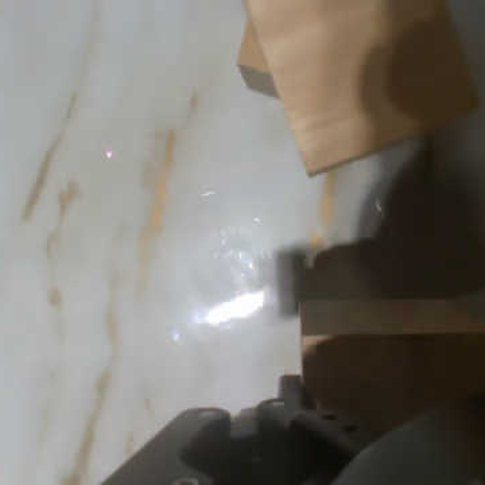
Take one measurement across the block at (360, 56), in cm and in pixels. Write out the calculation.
True size ~ 6.0 cm
Endpoints: (276, 89), (451, 22)
Size in the image = sqrt((451 - 276)**2 + (89 - 22)**2) = 187 px
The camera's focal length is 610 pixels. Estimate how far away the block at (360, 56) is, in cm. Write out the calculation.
Distance from the camera = focal length * true size / size in the image = 610 * 6.0 / 187 = 19.6 cm
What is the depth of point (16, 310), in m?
0.329
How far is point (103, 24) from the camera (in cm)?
31.3
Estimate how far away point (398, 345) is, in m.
0.180
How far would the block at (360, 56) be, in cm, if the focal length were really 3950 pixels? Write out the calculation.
Distance from the camera = focal length * true size / size in the image = 3950 * 6.0 / 187 = 126.7 cm
